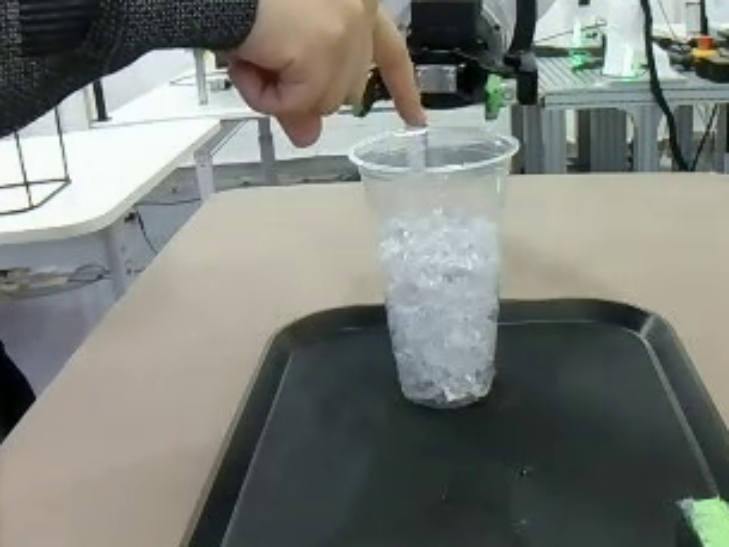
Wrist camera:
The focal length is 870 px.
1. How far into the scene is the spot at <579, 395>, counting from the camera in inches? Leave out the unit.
19.4
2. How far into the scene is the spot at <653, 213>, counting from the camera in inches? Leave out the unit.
30.5
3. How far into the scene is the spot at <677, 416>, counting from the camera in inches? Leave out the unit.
18.1
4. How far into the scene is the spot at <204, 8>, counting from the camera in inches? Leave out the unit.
13.4
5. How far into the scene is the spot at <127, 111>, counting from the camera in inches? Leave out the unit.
97.1
